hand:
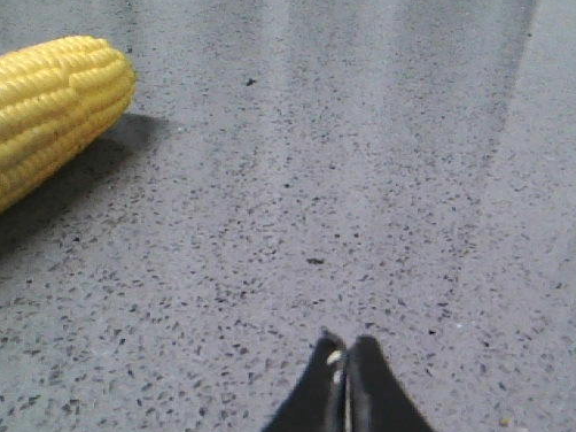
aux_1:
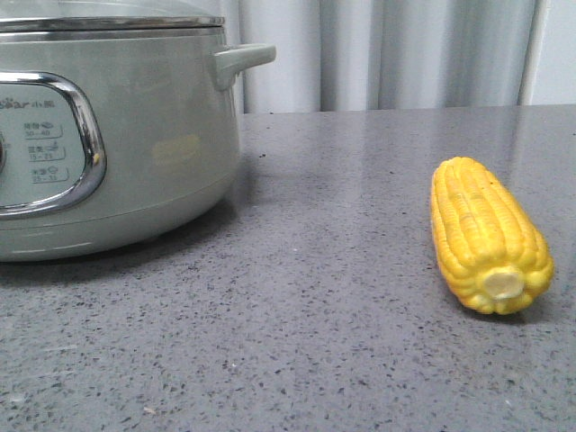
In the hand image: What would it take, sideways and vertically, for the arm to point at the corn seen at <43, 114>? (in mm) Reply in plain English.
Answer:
The horizontal and vertical correction to target the corn seen at <43, 114> is 108 millimetres left and 36 millimetres up.
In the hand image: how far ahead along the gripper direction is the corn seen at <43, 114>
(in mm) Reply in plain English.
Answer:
The axial distance from the jaws to the corn seen at <43, 114> is 103 millimetres.
